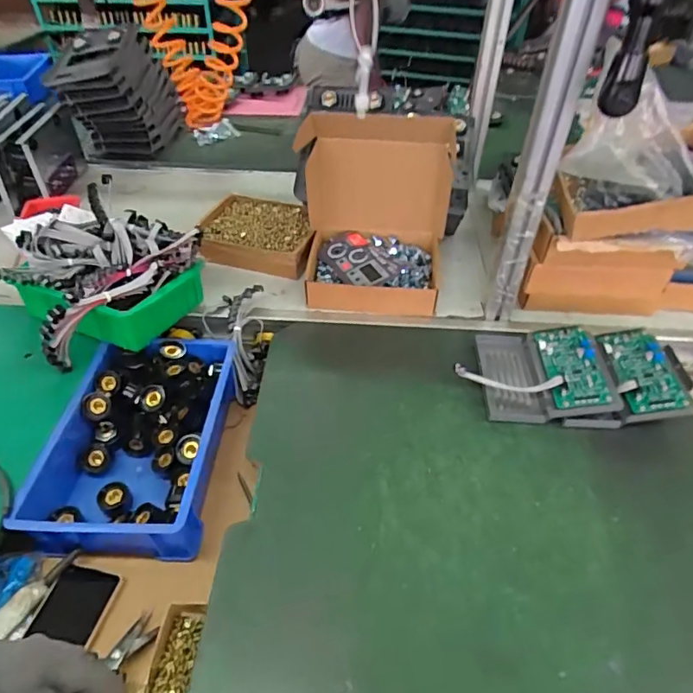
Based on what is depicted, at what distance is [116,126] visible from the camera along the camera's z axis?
1072mm

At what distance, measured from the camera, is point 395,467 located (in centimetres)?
58.8

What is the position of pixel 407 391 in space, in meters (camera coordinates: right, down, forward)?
(0.083, 0.061, 0.675)

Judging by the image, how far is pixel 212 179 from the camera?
3.567 feet

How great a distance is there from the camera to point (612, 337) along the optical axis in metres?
0.71

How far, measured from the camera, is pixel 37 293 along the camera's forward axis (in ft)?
2.32

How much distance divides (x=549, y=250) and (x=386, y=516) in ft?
1.44

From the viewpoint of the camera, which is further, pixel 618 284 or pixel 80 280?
pixel 618 284

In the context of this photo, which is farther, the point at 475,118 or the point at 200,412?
the point at 475,118

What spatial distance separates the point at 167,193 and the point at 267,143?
13.43 inches

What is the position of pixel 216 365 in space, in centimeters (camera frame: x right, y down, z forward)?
(-19.2, 2.9, 73.1)

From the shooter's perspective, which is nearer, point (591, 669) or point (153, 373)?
point (591, 669)

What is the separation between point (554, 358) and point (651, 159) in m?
0.28

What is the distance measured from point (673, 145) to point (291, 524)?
25.81 inches

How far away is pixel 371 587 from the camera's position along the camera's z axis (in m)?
0.50

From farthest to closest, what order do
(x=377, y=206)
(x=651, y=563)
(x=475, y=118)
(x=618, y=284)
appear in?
(x=475, y=118), (x=377, y=206), (x=618, y=284), (x=651, y=563)

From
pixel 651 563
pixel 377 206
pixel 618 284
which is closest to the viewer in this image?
pixel 651 563

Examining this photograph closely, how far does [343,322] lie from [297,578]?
1.296ft

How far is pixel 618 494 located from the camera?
1.868 ft

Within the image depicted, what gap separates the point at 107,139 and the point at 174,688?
1069 mm

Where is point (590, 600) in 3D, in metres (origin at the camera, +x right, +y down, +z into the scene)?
(0.242, 0.252, 0.489)

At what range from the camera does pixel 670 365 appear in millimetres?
652

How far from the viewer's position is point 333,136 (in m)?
0.77
